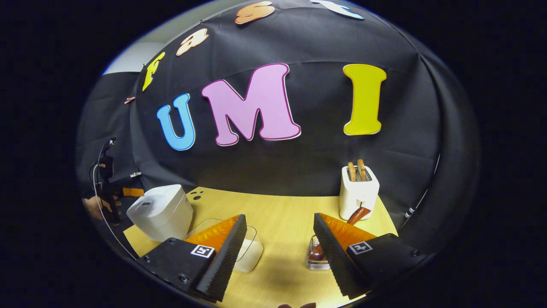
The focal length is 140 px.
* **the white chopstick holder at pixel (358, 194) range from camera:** 0.340 m
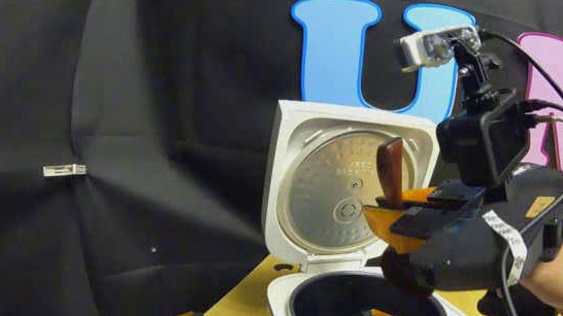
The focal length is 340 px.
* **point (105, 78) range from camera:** 0.650 m
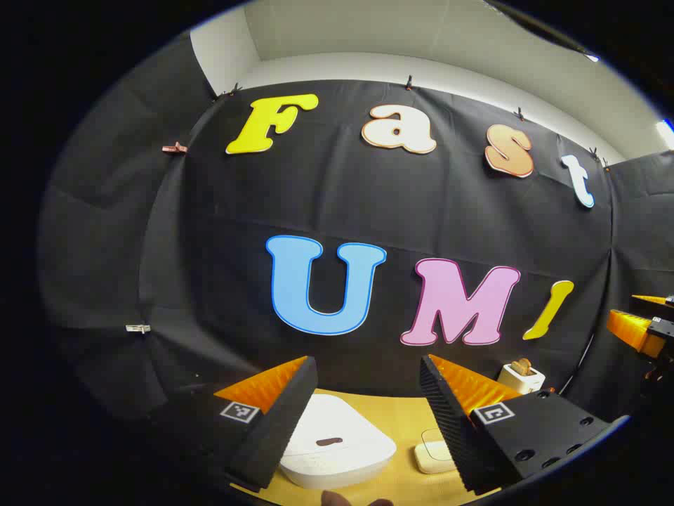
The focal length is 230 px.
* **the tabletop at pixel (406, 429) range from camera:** 0.452 m
